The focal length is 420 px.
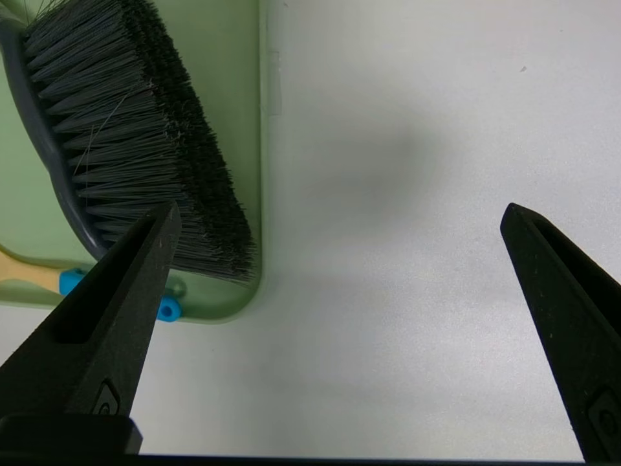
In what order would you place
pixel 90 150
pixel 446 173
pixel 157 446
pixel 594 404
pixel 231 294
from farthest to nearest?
1. pixel 157 446
2. pixel 231 294
3. pixel 446 173
4. pixel 90 150
5. pixel 594 404

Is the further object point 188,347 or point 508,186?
point 188,347

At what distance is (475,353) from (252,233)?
0.133 metres

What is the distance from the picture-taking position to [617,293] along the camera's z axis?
0.090 metres

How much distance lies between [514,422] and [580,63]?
0.593 feet

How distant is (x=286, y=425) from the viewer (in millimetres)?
244

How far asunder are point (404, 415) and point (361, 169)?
0.136m

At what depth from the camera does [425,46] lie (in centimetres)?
20.5

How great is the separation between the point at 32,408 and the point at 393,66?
0.200 meters

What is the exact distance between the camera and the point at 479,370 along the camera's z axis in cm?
22.1

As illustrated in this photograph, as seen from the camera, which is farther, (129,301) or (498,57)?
(498,57)

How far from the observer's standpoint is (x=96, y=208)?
0.188m

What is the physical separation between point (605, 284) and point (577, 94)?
142mm

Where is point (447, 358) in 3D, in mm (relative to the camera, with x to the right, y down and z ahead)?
(72, 67, 223)

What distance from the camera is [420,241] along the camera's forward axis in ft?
0.710

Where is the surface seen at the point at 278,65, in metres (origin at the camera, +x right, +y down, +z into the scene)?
(-0.017, -0.086, 0.216)

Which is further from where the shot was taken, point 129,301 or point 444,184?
point 444,184

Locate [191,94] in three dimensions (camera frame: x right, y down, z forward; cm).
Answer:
(-6.1, -7.1, 21.5)

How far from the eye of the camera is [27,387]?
0.217 feet

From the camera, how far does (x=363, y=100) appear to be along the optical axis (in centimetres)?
21.2

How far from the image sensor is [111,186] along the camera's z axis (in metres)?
0.182

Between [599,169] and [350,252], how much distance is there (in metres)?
0.124

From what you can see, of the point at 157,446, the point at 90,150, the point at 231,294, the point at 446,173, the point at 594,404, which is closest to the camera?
the point at 594,404
